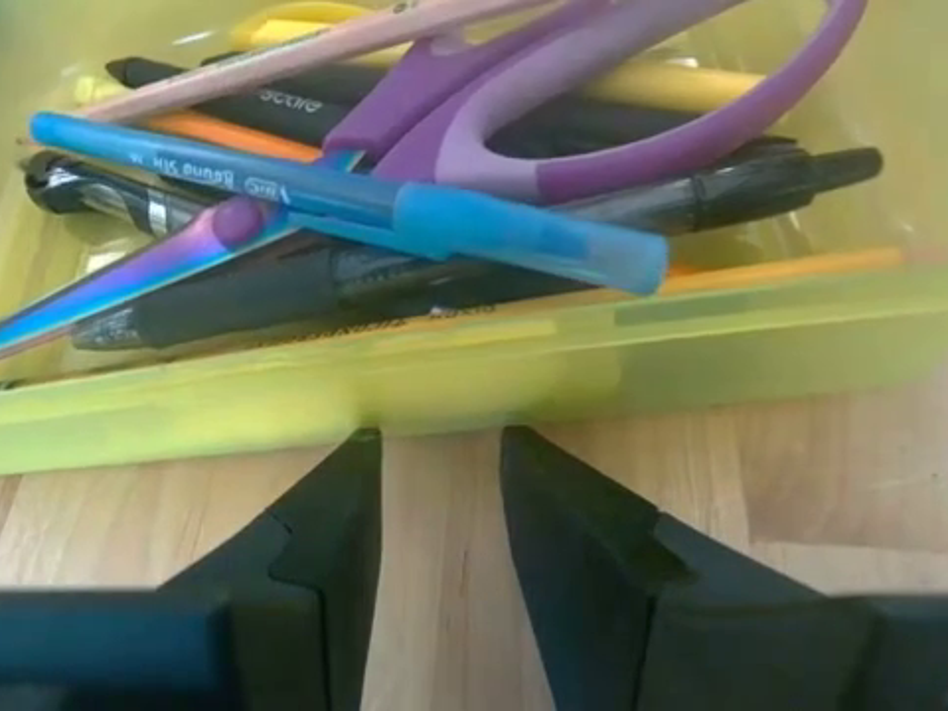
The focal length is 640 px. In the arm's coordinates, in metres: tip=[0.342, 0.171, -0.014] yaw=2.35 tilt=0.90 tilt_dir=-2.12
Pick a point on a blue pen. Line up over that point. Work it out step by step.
Blue pen: pixel (425, 220)
Spot straight below the gripper: (453, 465)
Gap right in the picture ≈ 0.006 m (measured in the arm's xy plane; from this camera angle, the point appears left of the landing spot)
Gap up in the picture ≈ 0.021 m
Picture right, in the arm's axes = (cos(yaw), sin(yaw)) = (cos(2.35), sin(2.35)) = (-0.703, 0.711)
Picture up, in the arm's axes = (-sin(yaw), cos(yaw)) = (-0.711, -0.703)
Move = gap right · picture right + gap up · picture up = 0.006 · (-0.703, 0.711) + 0.021 · (-0.711, -0.703) = (-0.019, -0.010) m
New position = tip + move = (0.342, 0.171) + (-0.019, -0.010) = (0.323, 0.161) m
Length of the move = √((-0.019)² + (-0.010)²) = 0.021 m
Lined up to begin with (within 0.02 m)? 0.021 ≥ 0.02, so no
